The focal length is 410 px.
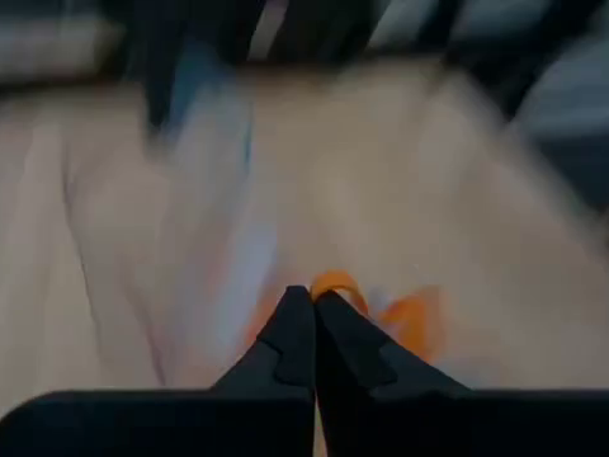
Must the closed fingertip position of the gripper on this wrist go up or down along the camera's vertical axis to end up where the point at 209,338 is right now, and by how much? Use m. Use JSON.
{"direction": "down", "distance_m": 0.064}

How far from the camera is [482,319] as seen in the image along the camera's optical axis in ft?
1.118

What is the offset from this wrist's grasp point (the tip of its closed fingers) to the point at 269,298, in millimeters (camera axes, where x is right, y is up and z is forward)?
(-32, -38, 227)

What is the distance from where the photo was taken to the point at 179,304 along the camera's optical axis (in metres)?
0.328

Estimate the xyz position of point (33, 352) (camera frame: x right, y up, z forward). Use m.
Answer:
(-0.202, -0.092, 0.291)

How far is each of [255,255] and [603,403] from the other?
1.101 ft

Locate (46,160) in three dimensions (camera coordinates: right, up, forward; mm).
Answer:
(-279, 73, 425)

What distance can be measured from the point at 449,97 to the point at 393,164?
172 millimetres

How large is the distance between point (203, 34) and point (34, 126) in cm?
40.5

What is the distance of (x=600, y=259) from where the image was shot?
1.289 feet

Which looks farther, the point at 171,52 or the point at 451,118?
the point at 451,118

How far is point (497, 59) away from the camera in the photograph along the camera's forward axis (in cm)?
63.5

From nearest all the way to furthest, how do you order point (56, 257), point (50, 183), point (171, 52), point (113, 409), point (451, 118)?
point (113, 409)
point (171, 52)
point (56, 257)
point (50, 183)
point (451, 118)

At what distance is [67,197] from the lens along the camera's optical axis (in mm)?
393

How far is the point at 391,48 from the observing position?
0.610 m

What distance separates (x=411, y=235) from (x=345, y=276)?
8.2 cm

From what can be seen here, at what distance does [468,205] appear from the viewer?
42.7 cm

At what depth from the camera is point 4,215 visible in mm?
373

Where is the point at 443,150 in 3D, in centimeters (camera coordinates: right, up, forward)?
(15.9, 9.0, 48.2)

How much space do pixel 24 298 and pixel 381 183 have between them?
0.347 meters

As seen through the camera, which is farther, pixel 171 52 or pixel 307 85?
pixel 307 85

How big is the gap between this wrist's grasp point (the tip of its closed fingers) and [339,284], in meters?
0.243

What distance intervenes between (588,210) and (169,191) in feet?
1.404

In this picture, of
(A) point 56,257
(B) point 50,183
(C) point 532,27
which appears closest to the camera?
(A) point 56,257

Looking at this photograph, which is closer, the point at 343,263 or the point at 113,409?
the point at 113,409

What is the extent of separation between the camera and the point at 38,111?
1.575 ft

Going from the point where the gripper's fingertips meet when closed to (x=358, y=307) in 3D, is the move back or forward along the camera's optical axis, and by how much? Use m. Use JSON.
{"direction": "forward", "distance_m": 0.229}
